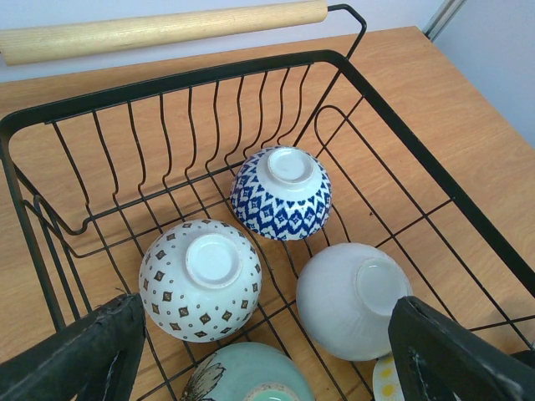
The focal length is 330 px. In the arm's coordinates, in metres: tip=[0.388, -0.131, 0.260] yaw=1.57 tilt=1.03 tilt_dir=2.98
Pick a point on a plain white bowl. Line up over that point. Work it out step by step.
Plain white bowl: pixel (352, 284)
Where the gripper would land: (197, 369)
Offset right in the picture ≈ 0.126 m
Offset up in the picture ≈ 0.070 m
Picture right, in the arm's axes = (cos(yaw), sin(yaw)) = (cos(1.57), sin(1.57)) = (0.001, 1.000)
Picture up, in the arm's axes = (-sin(yaw), cos(yaw)) = (-1.000, 0.001)
Move = offset right × picture right + offset up × picture up = 0.126 × (0.001, 1.000) + 0.070 × (-1.000, 0.001) = (-0.070, 0.126) m
New position = tip + move = (0.388, -0.131) + (-0.070, 0.126) = (0.318, -0.005) m
Distance to move = √((-0.070)² + 0.126²) = 0.144 m
Already lined up (within 0.02 m)? 0.144 ≥ 0.02, so no
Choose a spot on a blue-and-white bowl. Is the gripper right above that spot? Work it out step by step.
Blue-and-white bowl: pixel (281, 192)
Where the gripper would land: (197, 369)
Offset right in the picture ≈ 0.058 m
Offset up in the picture ≈ 0.153 m
Picture right, in the arm's axes = (cos(yaw), sin(yaw)) = (cos(1.57), sin(1.57)) = (0.001, 1.000)
Picture up, in the arm's axes = (-sin(yaw), cos(yaw)) = (-1.000, 0.001)
Move = offset right × picture right + offset up × picture up = 0.058 × (0.001, 1.000) + 0.153 × (-1.000, 0.001) = (-0.153, 0.058) m
New position = tip + move = (0.388, -0.131) + (-0.153, 0.058) = (0.235, -0.073) m
Distance to move = √((-0.153)² + 0.058²) = 0.164 m
Lined up (within 0.02 m)? 0.164 ≥ 0.02, so no
